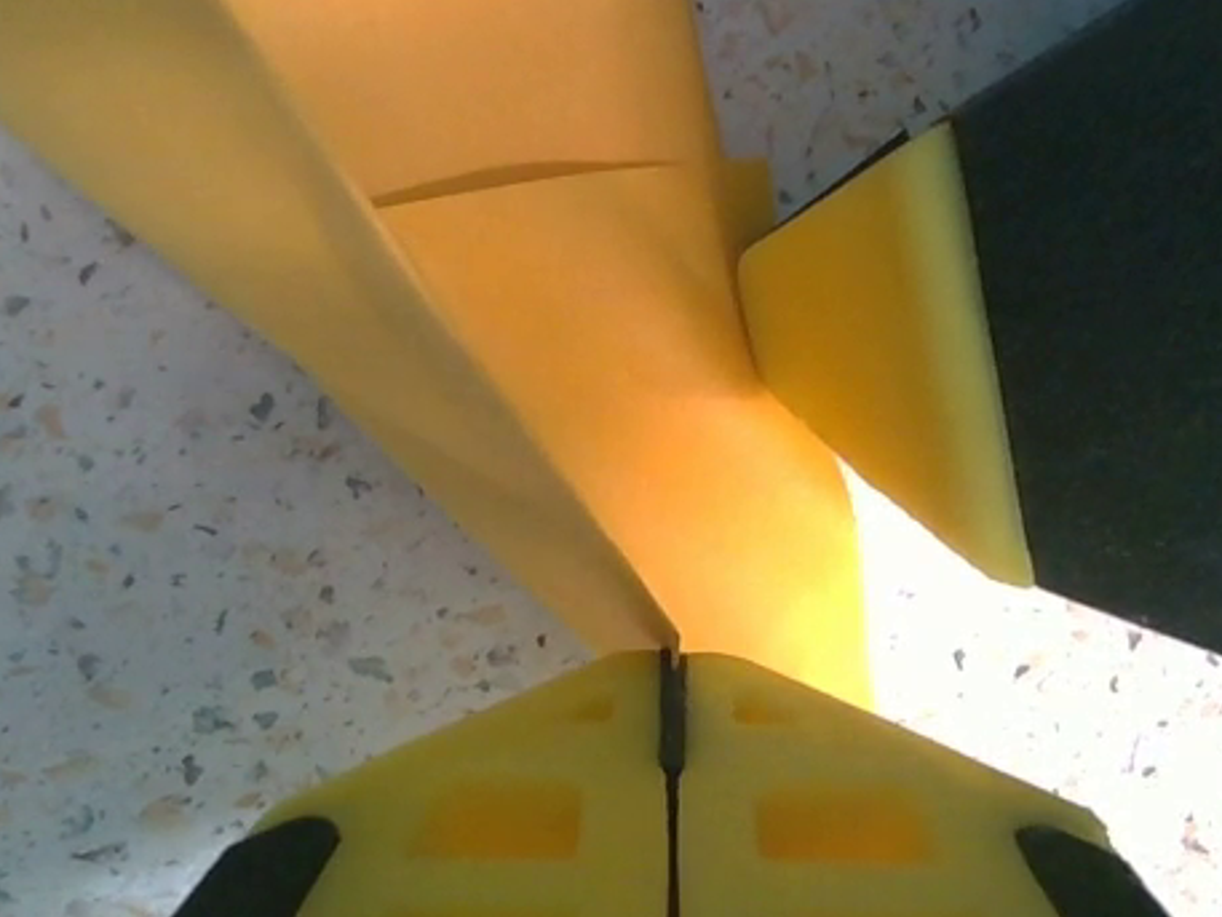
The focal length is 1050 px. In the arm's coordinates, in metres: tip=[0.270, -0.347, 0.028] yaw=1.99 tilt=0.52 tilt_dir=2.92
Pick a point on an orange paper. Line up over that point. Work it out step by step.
Orange paper: at (471, 36)
Going straight down, the gripper lands at: (627, 650)
Gap right in the image ≈ -0.015 m
Gap up in the image ≈ 0.062 m
Image right, in the arm's axes = (cos(yaw), sin(yaw)) = (cos(1.99), sin(1.99)) = (-0.407, 0.913)
Image up, in the arm's axes = (-sin(yaw), cos(yaw)) = (-0.913, -0.407)
Move = gap right * image right + gap up * image up = -0.015 * (-0.407, 0.913) + 0.062 * (-0.913, -0.407) = (-0.051, -0.039) m
New position = tip + move = (0.270, -0.347) + (-0.051, -0.039) = (0.219, -0.386) m
Distance to move = sqrt((-0.051)^2 + (-0.039)^2) = 0.064 m
Already lined up (within 0.02 m)? 0.064 >= 0.02, so no
